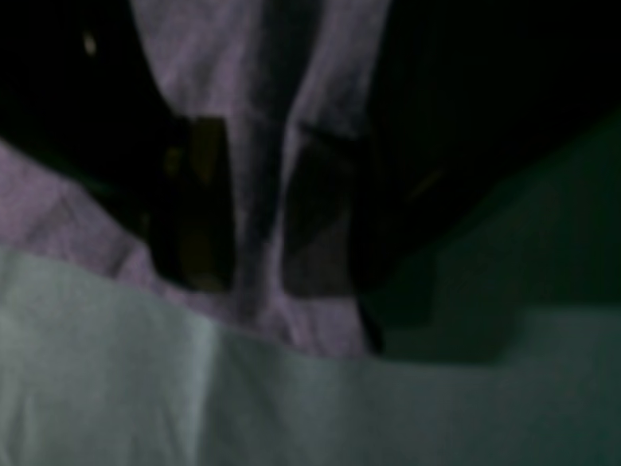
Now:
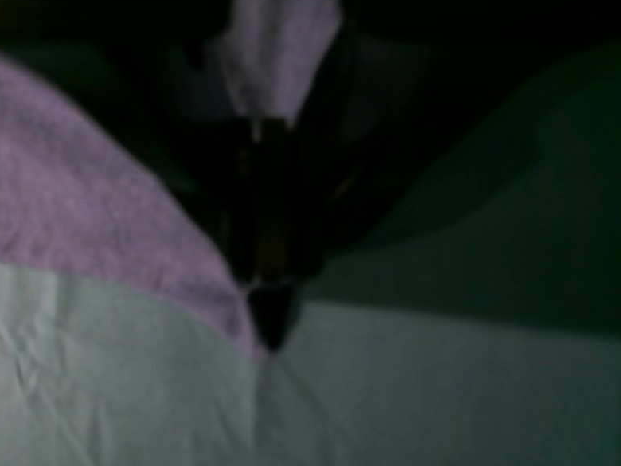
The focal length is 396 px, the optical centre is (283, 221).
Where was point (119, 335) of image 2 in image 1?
[59, 319]
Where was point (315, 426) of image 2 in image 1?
[274, 444]
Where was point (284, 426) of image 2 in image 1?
[238, 441]
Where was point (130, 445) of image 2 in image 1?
[55, 446]
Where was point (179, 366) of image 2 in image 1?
[125, 360]
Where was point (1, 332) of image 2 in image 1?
out of view
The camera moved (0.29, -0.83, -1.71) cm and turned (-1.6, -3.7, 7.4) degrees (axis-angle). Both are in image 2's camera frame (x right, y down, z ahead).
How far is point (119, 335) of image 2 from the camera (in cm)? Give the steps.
In image 1: (59, 319)
Lens distortion: too large to triangulate
Depth ≈ 20.5 cm
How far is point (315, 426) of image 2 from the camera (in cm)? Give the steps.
In image 1: (274, 444)
Lens distortion: too large to triangulate
Depth ≈ 14.7 cm
